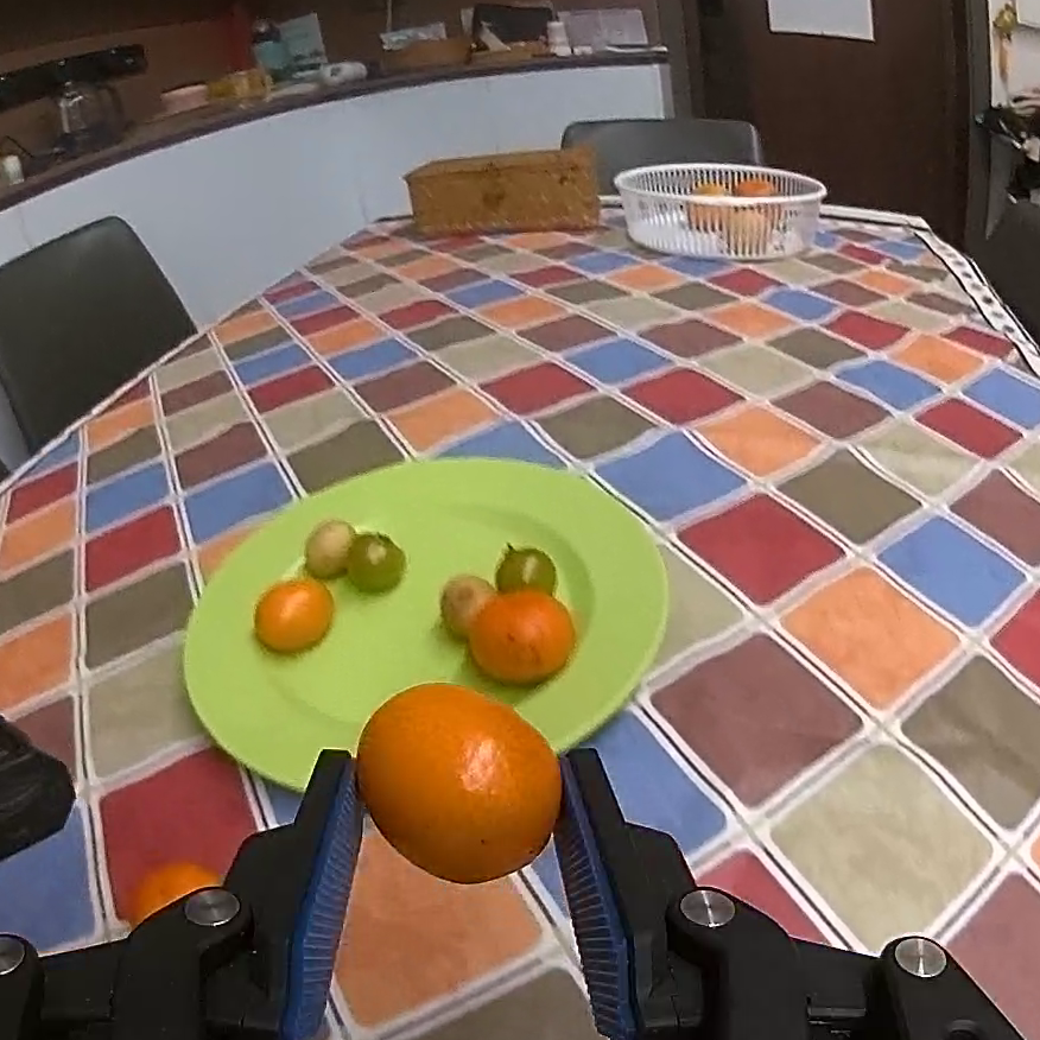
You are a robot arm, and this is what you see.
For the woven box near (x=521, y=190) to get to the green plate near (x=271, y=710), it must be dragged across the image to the left.
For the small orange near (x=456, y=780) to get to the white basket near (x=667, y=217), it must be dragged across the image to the right.
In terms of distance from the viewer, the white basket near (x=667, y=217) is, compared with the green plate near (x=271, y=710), farther.
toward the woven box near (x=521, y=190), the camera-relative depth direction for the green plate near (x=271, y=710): farther
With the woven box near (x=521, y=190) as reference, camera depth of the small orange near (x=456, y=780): closer.
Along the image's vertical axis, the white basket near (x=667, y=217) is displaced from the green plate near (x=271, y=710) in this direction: up.
